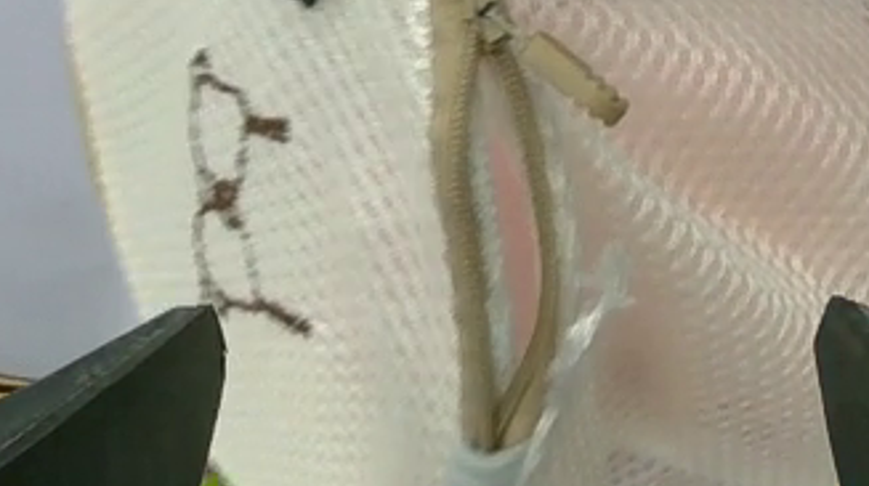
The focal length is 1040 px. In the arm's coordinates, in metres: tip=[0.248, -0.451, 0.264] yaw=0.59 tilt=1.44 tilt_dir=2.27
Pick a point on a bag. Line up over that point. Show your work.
Bag: at (522, 304)
Where the gripper would land: (554, 351)
Gap right in the image: about 0.000 m
Gap up in the image: about 0.006 m
Image right, in the arm's axes = (cos(yaw), sin(yaw)) = (cos(0.59), sin(0.59)) = (0.831, 0.556)
Image up, in the arm's axes = (-sin(yaw), cos(yaw)) = (-0.556, 0.831)
Move = gap right * image right + gap up * image up = 0.000 * (0.831, 0.556) + 0.006 * (-0.556, 0.831) = (-0.003, 0.005) m
New position = tip + move = (0.248, -0.451) + (-0.003, 0.005) = (0.245, -0.446) m
Length of the move = sqrt((-0.003)^2 + 0.005^2) = 0.006 m
Lined up before moving (within 0.02 m)? 0.006 < 0.02, so yes
